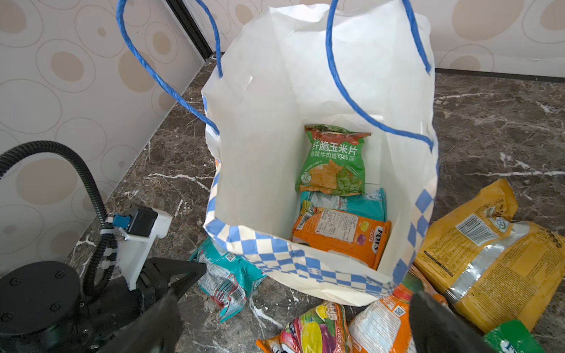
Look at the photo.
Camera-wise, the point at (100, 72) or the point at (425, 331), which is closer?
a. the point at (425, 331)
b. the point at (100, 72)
a
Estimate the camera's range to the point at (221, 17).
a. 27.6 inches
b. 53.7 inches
a
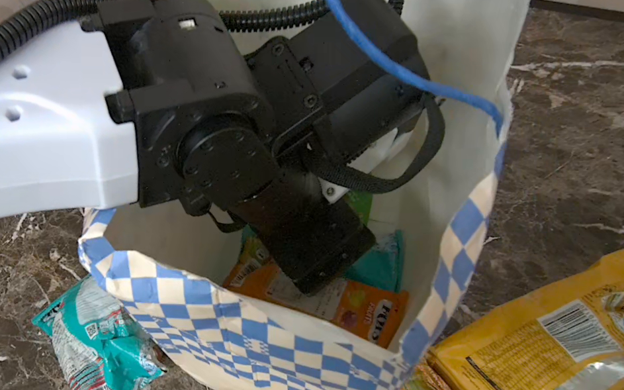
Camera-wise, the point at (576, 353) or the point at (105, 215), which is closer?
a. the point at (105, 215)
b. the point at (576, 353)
a
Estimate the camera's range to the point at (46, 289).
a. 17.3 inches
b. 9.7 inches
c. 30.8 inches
a
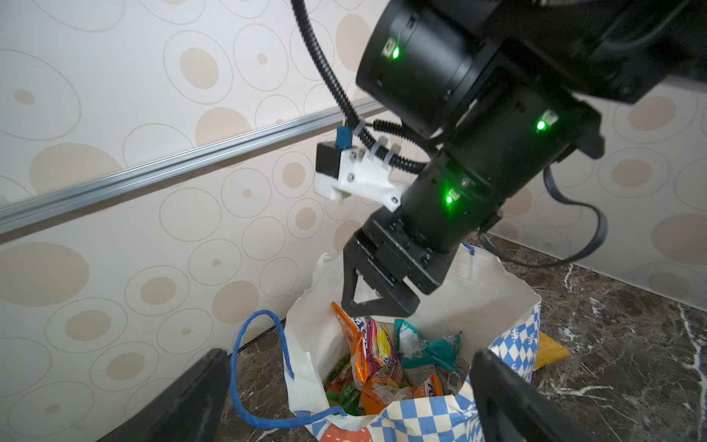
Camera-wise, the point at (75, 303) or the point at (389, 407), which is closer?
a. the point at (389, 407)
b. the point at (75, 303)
a
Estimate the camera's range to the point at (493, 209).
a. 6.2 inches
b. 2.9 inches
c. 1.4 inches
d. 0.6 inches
a
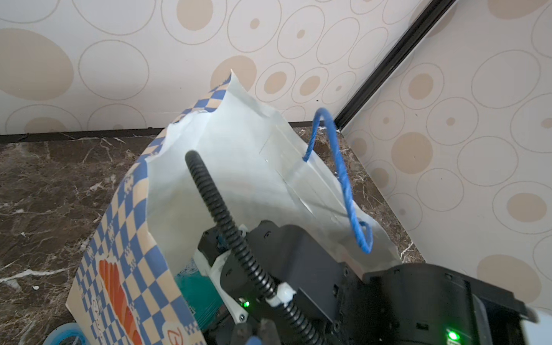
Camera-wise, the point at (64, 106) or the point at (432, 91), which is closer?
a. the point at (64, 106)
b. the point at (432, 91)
a
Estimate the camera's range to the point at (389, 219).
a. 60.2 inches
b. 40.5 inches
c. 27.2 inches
c
